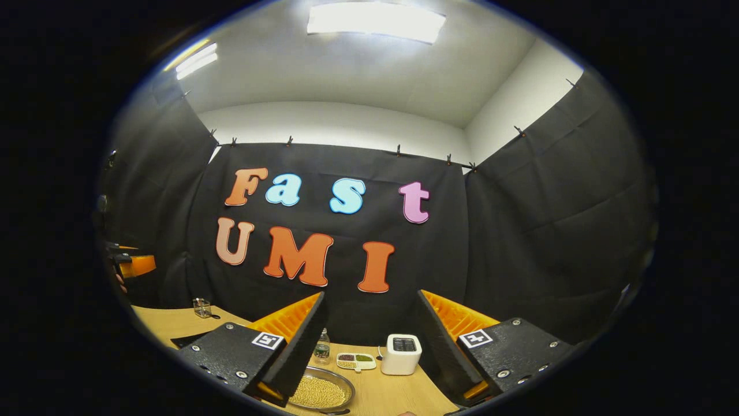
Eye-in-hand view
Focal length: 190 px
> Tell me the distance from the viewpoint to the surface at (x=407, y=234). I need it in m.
It's 0.997 meters away.
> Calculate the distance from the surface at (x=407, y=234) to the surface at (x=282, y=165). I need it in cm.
Approximately 95.4 centimeters.
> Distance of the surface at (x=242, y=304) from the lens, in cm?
That's 83.2 centimeters.
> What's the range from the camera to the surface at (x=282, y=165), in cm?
114.6 centimeters or so.
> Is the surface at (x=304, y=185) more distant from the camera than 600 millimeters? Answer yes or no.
yes
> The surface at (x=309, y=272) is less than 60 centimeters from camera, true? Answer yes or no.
no
